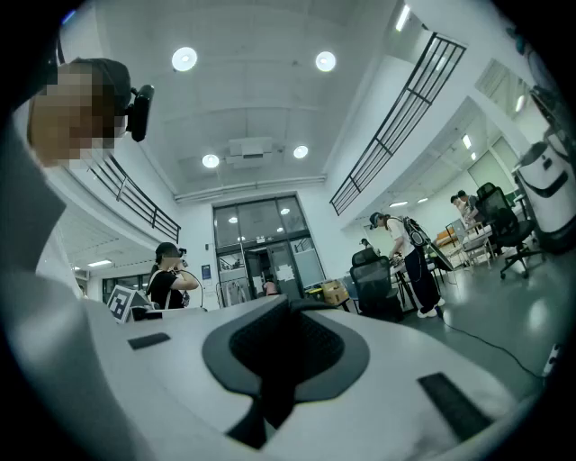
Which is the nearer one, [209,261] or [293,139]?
[209,261]

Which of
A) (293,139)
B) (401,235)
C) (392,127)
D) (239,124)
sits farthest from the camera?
(293,139)

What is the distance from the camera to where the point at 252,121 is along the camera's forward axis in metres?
3.844

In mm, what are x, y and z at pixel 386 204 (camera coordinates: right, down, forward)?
(3826, -944, 4575)

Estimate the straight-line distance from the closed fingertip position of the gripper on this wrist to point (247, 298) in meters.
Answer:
4.524

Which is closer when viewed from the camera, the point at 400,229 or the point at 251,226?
the point at 400,229

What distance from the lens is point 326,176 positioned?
18.559ft

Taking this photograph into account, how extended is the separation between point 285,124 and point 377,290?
548.5cm

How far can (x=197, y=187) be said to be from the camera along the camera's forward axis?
496.7 centimetres

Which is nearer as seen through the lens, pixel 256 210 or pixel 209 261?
pixel 209 261

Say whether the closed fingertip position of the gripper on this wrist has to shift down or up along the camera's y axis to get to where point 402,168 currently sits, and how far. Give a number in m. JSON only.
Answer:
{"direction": "up", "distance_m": 1.394}

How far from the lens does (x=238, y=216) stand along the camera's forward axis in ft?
17.070

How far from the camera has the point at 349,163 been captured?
4137 mm

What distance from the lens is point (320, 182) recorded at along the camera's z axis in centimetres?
593.4

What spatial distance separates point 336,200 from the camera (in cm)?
530.3

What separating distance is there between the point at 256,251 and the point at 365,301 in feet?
12.708

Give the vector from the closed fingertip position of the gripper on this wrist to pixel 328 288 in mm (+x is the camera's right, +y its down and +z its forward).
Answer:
(1244, 1739, 3717)

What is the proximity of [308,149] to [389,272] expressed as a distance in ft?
18.762

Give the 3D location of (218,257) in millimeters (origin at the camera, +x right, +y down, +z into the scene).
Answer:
(-2446, 982, 4437)

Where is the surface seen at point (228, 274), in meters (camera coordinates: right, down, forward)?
(-2.005, 1.513, 4.242)

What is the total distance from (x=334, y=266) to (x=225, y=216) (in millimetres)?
4555

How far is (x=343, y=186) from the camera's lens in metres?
4.662

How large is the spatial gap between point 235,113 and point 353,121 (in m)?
3.776

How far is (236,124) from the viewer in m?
3.777

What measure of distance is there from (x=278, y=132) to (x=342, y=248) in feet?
16.326

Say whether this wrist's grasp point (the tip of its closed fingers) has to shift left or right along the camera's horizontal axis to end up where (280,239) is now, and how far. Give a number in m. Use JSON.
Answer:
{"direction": "left", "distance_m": 0.268}

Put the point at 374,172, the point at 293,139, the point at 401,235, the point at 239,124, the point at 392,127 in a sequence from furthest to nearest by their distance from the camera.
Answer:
the point at 293,139
the point at 239,124
the point at 374,172
the point at 392,127
the point at 401,235
